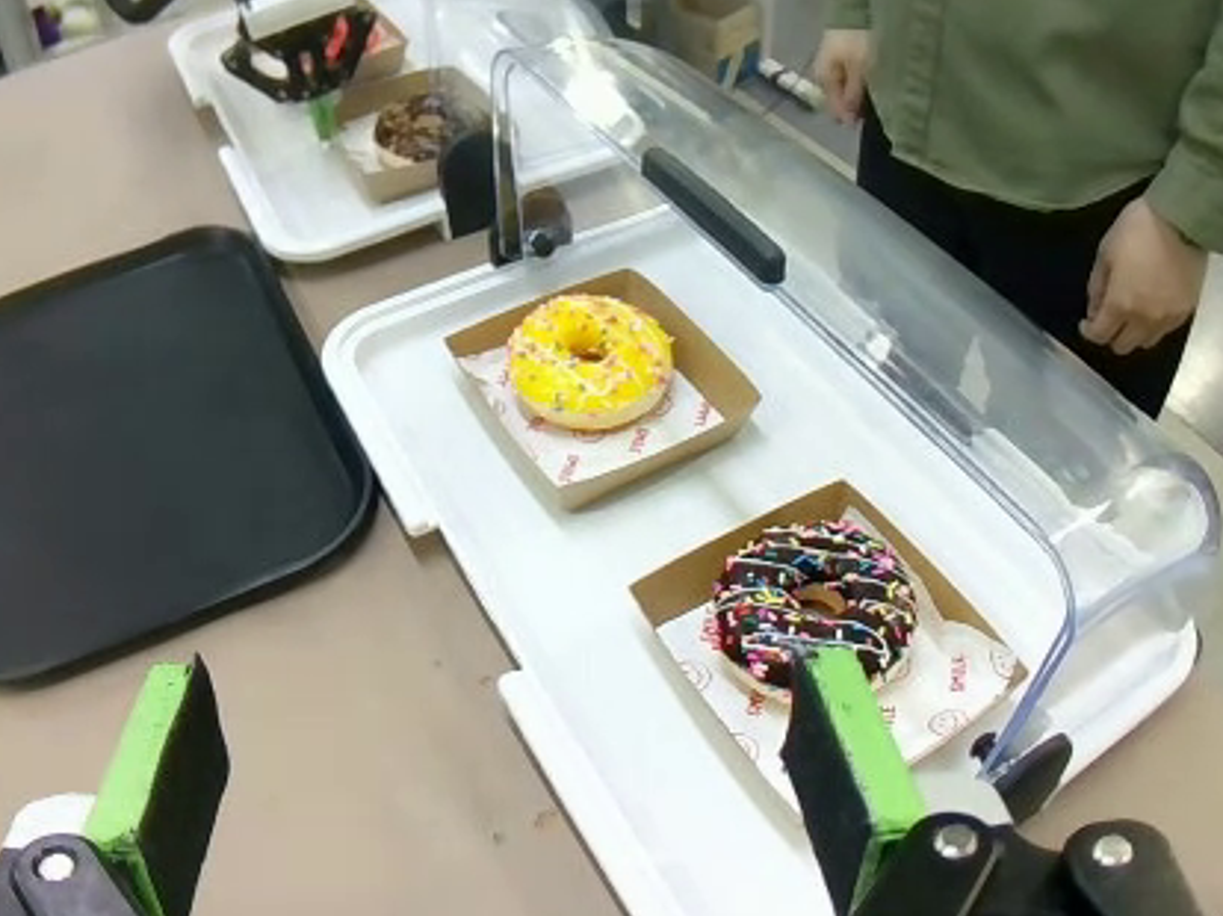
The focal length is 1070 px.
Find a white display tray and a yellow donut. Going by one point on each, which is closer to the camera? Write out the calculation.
White display tray: at (698, 849), depth ≈ 41.4 cm
Yellow donut: at (592, 361), depth ≈ 61.4 cm
Compare the depths: 41.4 < 61.4
Answer: white display tray
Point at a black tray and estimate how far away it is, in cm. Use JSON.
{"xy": [140, 453], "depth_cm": 61.0}
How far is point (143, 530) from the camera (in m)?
0.566
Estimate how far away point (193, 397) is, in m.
0.644
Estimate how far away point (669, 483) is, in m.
0.570
